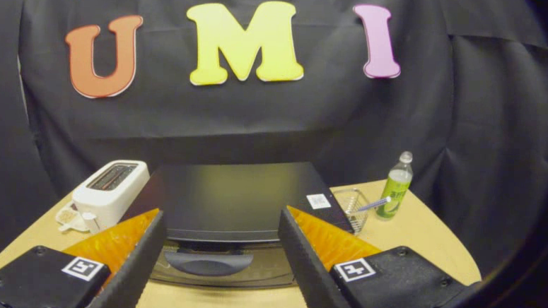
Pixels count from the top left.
The distance from the camera to the surface at x=125, y=111 is 58.2 centimeters.
In camera coordinates, the surface at x=223, y=59 has a depth of 60.3 centimeters.
The surface at x=365, y=131 has a depth from the camera of 74.8 centimeters.
Relative to the camera, the surface at x=108, y=134 sits at a depth of 59.0 centimeters.
By my estimate, the surface at x=127, y=128 is 59.8 centimeters from the camera.
Of the surface at x=119, y=62 and the surface at x=118, y=188, the more distant from the viewpoint is the surface at x=119, y=62.
The distance separating the surface at x=119, y=62 and the surface at x=223, y=59 is roughly 33.7 centimeters.
